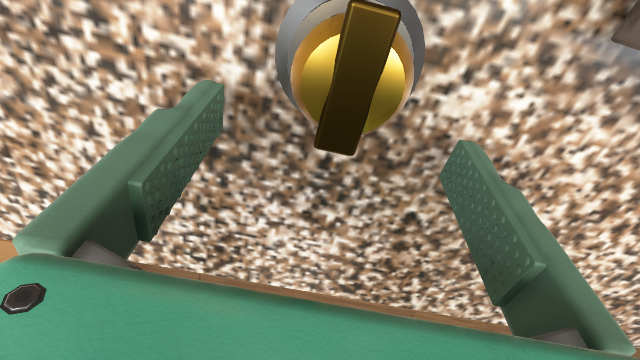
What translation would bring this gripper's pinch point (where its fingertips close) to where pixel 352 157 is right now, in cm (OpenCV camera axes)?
(0.8, 0.9, 2.2)

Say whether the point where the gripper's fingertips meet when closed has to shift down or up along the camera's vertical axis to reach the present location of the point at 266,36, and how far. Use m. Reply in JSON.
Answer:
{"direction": "up", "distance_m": 0.039}

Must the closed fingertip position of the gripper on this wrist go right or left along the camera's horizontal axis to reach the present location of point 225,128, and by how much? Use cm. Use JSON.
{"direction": "left", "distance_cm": 5.6}

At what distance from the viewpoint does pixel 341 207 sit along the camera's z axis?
0.187 meters

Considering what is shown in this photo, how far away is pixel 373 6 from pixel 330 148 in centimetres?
4.7

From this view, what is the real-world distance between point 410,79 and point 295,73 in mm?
38

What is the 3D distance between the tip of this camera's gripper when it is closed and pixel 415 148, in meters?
0.043

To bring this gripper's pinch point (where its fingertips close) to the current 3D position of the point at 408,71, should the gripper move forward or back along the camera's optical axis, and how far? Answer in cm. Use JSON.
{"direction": "back", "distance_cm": 4.2}

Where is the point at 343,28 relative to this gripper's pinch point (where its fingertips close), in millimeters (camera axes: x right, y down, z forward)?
(-2, -23, -52)

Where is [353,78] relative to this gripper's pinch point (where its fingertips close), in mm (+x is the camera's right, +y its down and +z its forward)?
(2, -11, -44)

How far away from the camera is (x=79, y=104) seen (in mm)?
155

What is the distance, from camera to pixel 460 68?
5.43 inches

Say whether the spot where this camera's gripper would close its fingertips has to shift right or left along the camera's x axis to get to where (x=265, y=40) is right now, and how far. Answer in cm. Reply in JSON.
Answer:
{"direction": "left", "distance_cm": 3.2}

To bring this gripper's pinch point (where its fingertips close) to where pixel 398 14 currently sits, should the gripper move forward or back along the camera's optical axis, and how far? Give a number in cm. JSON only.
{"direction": "back", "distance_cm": 5.5}

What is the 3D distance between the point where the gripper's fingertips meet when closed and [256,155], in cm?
4.9

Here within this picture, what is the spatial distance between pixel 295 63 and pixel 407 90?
0.038m

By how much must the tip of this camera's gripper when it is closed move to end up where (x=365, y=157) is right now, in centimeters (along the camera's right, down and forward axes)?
(1.5, 0.9, 2.1)

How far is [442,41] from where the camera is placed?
132mm

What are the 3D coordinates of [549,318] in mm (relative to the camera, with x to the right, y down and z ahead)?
(60, 36, 83)

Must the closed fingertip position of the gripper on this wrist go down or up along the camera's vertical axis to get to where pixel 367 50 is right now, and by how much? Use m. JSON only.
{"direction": "up", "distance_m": 0.018}
